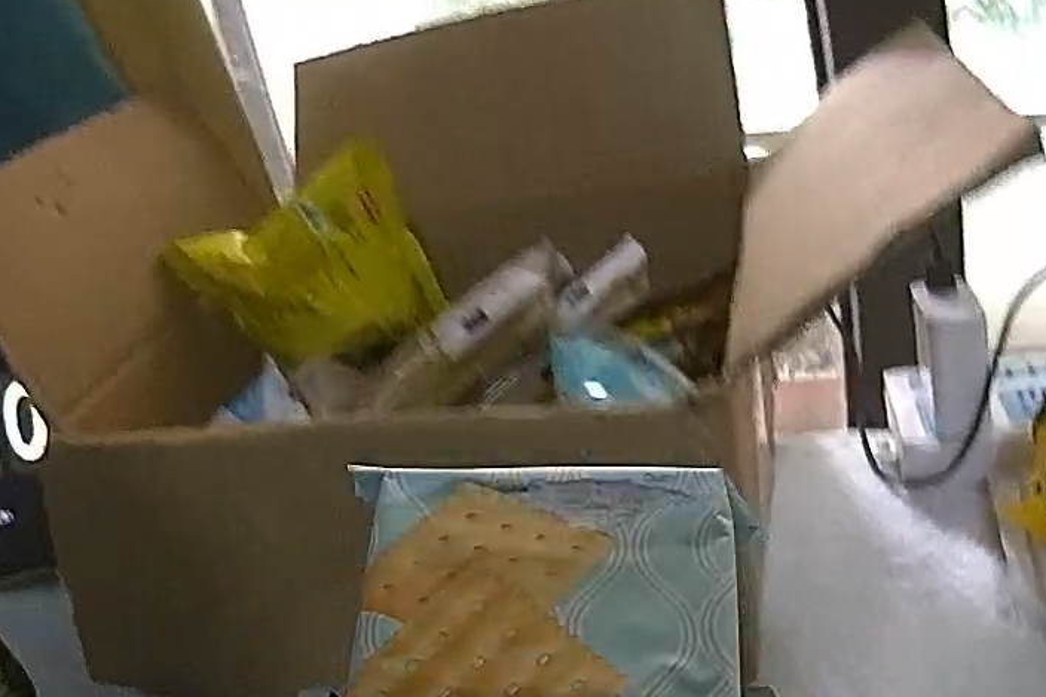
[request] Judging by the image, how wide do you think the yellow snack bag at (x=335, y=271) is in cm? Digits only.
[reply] 9.6
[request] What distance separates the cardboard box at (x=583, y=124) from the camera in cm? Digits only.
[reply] 46.8
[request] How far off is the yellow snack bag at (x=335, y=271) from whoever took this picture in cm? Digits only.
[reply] 42.3
